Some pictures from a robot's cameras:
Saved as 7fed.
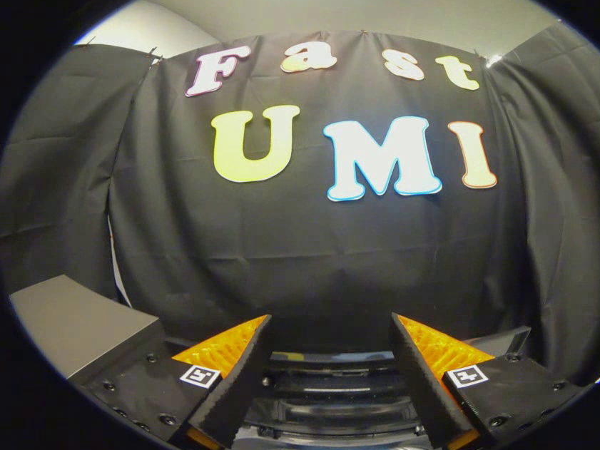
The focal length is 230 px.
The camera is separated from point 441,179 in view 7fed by 68.4 centimetres.
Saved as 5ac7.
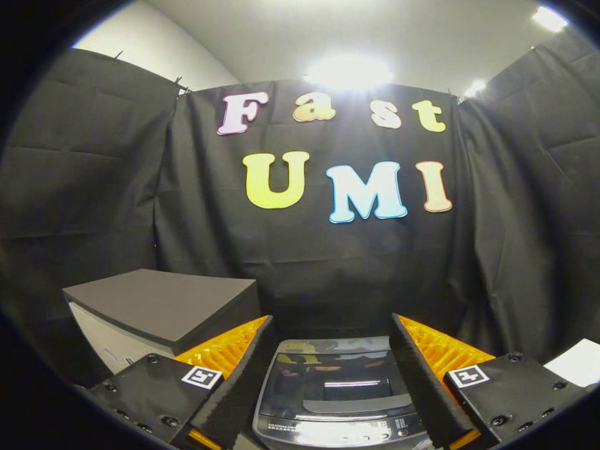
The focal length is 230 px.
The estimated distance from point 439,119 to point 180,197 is 94.1 centimetres.
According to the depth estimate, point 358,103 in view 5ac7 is 67.1 centimetres from the camera.
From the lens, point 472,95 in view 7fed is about 63.5 centimetres away.
